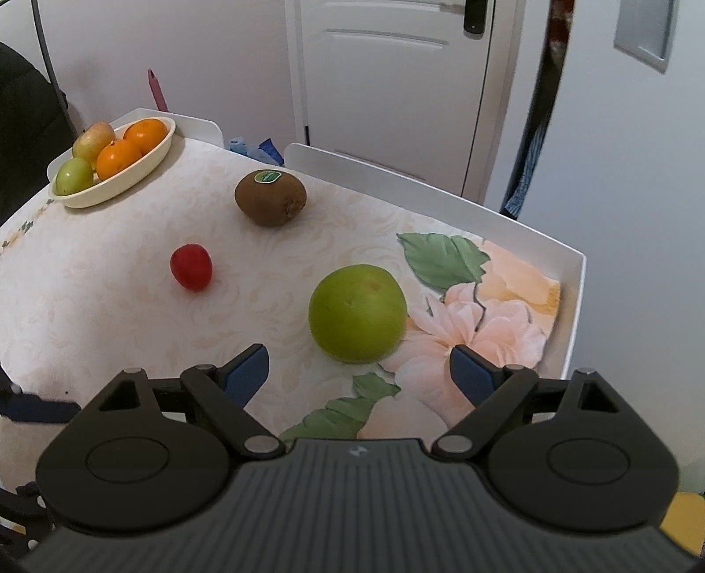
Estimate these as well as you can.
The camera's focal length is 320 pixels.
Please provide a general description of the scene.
A dark gripper extends over a pale table surface decorated with pink flowers and green leaves. Several separate items of produce, including a green fruit, a brown kiwi and a small red item, rest on the surface, while more fruit sits in a container farther back. A white door and pale walls are visible in the background.
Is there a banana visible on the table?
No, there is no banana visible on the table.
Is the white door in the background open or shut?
The white door in the background is shut.
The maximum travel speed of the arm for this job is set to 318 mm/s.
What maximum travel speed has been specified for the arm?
The specified maximum travel speed is 318 mm/s.
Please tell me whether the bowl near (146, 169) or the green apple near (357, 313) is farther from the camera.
the bowl
